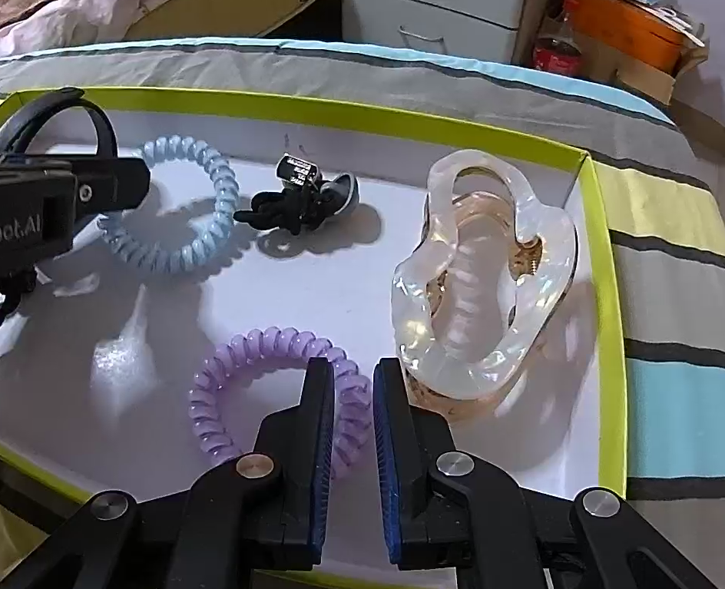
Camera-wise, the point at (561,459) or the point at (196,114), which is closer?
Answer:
point at (561,459)
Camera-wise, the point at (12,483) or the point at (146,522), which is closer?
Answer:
point at (146,522)
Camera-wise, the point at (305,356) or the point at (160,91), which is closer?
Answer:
point at (305,356)
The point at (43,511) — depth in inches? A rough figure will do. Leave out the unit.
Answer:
5
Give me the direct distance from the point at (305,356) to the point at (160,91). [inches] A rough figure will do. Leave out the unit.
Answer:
5
